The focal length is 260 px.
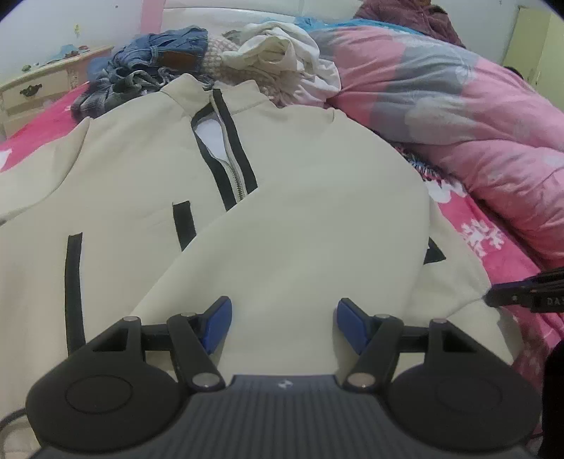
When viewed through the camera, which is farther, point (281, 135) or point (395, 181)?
point (281, 135)

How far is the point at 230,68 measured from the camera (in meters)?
0.411

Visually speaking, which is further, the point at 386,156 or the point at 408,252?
the point at 386,156

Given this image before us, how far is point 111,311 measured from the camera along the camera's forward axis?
0.145m

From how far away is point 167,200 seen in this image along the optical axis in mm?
217

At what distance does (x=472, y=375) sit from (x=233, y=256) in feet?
0.498

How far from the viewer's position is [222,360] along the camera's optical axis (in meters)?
0.132

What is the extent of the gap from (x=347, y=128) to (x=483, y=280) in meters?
0.266

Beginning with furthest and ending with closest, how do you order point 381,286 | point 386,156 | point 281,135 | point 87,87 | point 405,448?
point 87,87 → point 281,135 → point 386,156 → point 381,286 → point 405,448

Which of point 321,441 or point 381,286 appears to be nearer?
point 321,441

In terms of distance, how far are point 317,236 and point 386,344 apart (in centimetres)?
12.9

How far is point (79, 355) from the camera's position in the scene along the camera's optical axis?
5.8 cm

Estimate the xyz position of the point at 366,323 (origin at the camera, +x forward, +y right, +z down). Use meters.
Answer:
(0.106, 0.036, 0.035)

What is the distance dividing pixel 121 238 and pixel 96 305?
2.29 inches

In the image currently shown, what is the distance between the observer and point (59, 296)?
0.140 meters

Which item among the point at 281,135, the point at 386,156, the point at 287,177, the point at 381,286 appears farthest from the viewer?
the point at 281,135

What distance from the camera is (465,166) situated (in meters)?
0.349

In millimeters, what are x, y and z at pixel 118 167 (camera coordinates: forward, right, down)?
(233, -176, -80)

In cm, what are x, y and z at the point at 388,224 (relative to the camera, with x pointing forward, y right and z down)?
(21.6, 9.1, -1.6)

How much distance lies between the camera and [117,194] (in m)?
0.209

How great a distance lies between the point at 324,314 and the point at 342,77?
50.7 cm

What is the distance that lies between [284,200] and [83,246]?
0.573ft

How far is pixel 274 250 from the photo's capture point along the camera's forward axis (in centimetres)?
18.6
